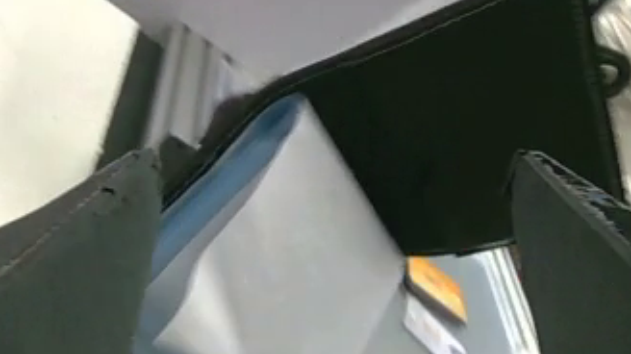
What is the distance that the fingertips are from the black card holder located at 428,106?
The fingertips are 52 mm from the black card holder located at 428,106.
